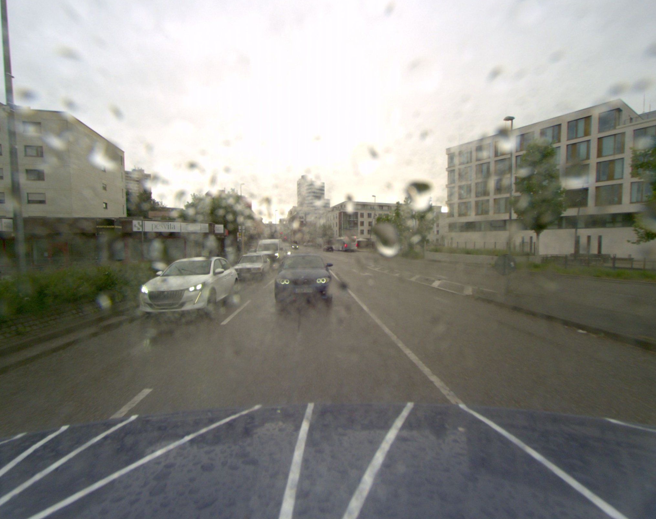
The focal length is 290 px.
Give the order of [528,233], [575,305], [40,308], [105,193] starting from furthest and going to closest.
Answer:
1. [528,233]
2. [105,193]
3. [575,305]
4. [40,308]

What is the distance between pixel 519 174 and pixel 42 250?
113ft

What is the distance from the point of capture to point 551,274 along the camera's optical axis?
16.1 m

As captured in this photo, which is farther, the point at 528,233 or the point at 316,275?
the point at 528,233

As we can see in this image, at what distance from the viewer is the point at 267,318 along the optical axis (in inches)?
285

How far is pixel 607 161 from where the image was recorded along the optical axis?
4137 centimetres

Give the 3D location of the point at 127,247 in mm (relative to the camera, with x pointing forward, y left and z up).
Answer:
(21791, 15497, 935)

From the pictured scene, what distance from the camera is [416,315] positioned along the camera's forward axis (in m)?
7.25

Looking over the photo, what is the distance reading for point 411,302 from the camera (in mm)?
9028

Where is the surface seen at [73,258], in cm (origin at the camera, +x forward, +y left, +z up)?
(2108, 1923, 8)

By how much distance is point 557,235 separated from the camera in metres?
46.6

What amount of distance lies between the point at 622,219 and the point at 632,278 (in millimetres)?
39949

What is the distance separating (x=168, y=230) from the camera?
76.4ft

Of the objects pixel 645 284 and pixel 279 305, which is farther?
pixel 645 284

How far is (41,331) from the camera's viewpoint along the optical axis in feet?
19.1

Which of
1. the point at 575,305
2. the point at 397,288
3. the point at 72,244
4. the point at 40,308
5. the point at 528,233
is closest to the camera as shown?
the point at 40,308

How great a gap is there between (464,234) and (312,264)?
54151 millimetres

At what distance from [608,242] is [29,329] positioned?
57.8m

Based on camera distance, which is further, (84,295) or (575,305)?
(575,305)

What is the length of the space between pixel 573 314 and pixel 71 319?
11.3 metres

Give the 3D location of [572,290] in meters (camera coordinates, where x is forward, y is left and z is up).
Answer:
(11.18, -8.78, -1.12)

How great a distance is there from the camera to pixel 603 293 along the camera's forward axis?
407 inches

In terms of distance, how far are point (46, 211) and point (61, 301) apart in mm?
38041
